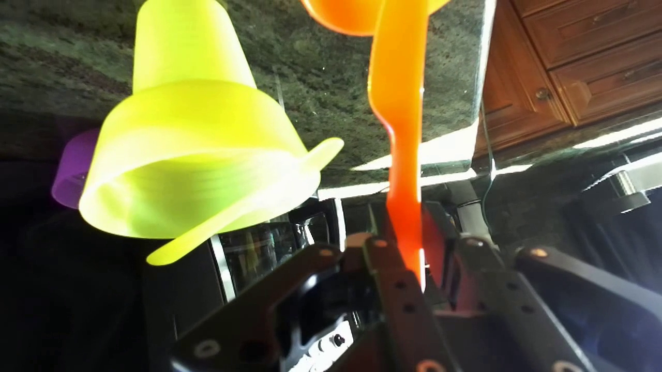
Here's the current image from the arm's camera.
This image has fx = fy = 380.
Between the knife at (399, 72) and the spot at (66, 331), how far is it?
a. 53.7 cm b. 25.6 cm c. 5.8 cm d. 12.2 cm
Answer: a. 53.7 cm
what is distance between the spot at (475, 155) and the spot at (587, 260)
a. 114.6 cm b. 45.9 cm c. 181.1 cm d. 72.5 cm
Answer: d. 72.5 cm
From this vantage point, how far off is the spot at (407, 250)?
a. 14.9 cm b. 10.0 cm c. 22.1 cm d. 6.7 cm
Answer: a. 14.9 cm
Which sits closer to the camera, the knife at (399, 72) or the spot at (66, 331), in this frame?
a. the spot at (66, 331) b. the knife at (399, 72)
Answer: b. the knife at (399, 72)
